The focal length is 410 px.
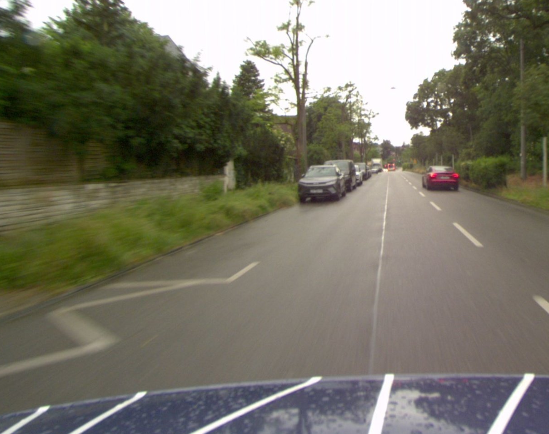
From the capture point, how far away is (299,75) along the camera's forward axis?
2473 centimetres

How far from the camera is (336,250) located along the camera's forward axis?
8336mm

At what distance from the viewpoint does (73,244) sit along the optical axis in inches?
301

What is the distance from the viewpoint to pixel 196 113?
1478 cm

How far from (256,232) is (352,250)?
12.3ft

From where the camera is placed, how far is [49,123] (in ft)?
39.8

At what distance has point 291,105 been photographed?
28.3m

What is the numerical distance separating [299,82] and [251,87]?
3818cm

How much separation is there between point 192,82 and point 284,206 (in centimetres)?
572

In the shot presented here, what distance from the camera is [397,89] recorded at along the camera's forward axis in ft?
97.9

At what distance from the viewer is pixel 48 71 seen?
44.7 feet

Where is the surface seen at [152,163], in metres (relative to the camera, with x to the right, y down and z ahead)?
(-4.35, -2.04, 16.96)

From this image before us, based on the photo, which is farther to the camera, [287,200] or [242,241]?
[287,200]

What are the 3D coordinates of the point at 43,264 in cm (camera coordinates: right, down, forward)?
(-312, 62, 709)

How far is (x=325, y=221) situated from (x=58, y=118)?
7469mm

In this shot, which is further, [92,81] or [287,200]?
[287,200]

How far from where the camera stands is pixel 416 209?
13952 mm

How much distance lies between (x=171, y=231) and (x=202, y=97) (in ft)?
27.7

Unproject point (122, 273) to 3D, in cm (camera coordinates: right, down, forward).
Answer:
(-234, 86, 775)

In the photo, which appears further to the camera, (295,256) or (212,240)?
(212,240)

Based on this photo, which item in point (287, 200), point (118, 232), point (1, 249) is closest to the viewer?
point (1, 249)

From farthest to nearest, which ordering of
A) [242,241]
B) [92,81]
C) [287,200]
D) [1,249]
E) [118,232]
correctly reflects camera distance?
[287,200], [92,81], [242,241], [118,232], [1,249]

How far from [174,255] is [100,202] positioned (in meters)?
5.81
